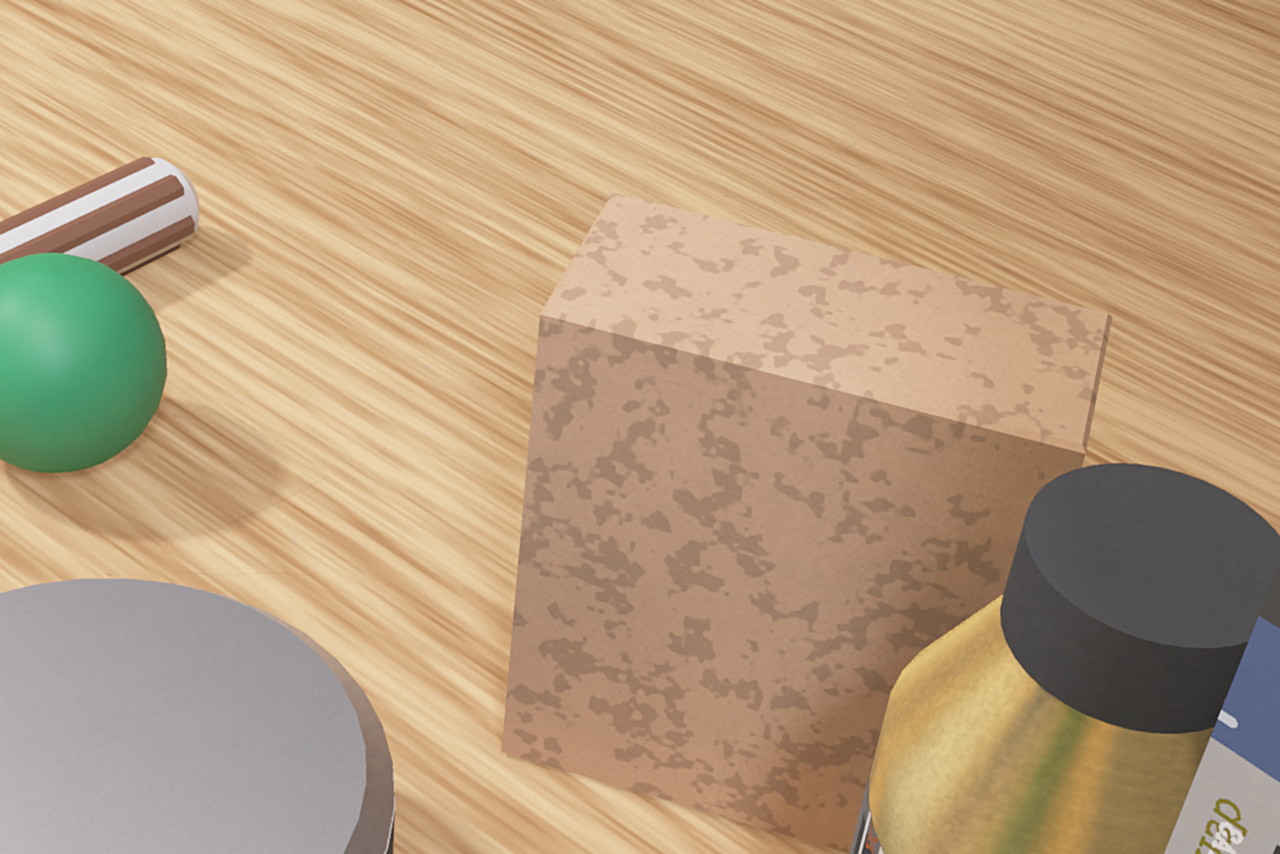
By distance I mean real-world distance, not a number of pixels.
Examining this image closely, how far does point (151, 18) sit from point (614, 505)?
27.4 centimetres

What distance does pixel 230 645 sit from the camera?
303mm

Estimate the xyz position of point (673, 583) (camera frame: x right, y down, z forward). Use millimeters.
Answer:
(5, 23, 306)

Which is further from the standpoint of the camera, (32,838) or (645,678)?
(645,678)

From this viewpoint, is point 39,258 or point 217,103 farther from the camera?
point 217,103

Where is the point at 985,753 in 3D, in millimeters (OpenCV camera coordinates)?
(39, 37, 231)

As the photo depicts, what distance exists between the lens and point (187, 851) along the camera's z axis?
0.27 meters

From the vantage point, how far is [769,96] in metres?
0.52

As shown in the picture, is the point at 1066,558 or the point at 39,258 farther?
the point at 39,258

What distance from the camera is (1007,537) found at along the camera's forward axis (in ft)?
0.93

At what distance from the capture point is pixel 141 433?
0.38 m

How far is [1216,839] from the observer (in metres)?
0.18

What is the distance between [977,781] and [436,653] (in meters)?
0.14

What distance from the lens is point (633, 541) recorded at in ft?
0.99

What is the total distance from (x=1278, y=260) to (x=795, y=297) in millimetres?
231

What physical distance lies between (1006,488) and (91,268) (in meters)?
0.18

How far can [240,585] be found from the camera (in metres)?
0.36

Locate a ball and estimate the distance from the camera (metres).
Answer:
(74,363), 0.357 metres
